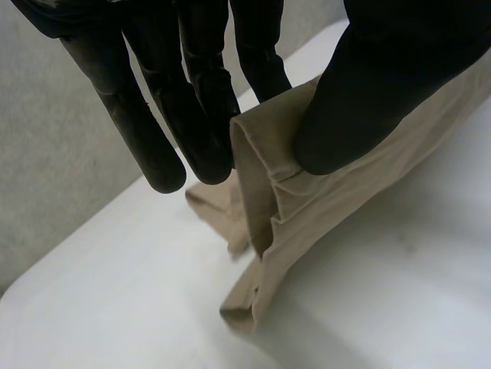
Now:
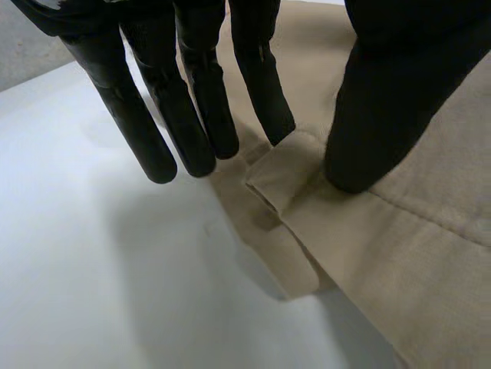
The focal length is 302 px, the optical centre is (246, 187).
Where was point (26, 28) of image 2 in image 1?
[128, 154]
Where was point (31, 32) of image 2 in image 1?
[130, 156]
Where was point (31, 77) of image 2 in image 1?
[133, 181]
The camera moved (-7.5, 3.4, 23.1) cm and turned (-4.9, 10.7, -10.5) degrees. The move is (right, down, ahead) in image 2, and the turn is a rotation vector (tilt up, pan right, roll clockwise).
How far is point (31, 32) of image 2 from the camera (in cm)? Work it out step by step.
Match in image 1: (130, 156)
Lens distortion: small
With the camera's turn undone = (130, 156) rotated by (4.9, -10.7, 10.5) degrees = (68, 97)
Parallax in y = 97 - 32 = 65 px
Pixels from centre = 97 - 187 = -90 px
Depth = (focal length · move down - pixels from centre · move ahead) / parallax = (302 · 3.4 - (-90) · 23.1) / 65 = (1026.8 - (-2079)) / 65 = 3105.8 / 65 = 47.8 cm
